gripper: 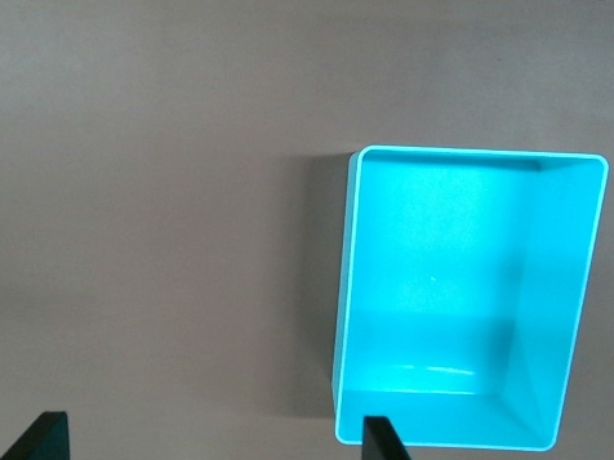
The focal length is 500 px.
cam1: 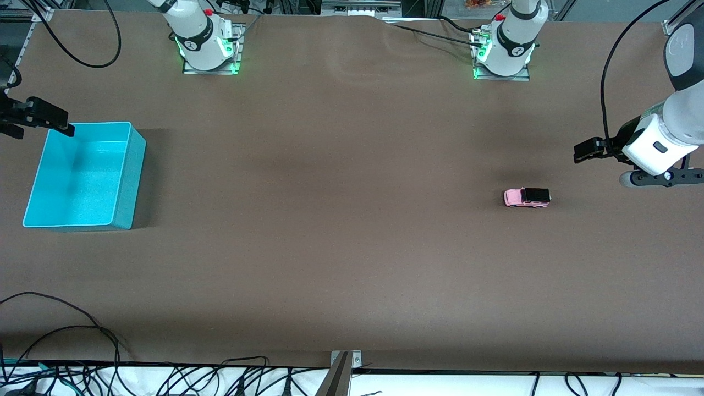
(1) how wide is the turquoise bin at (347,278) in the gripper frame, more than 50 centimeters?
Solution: no
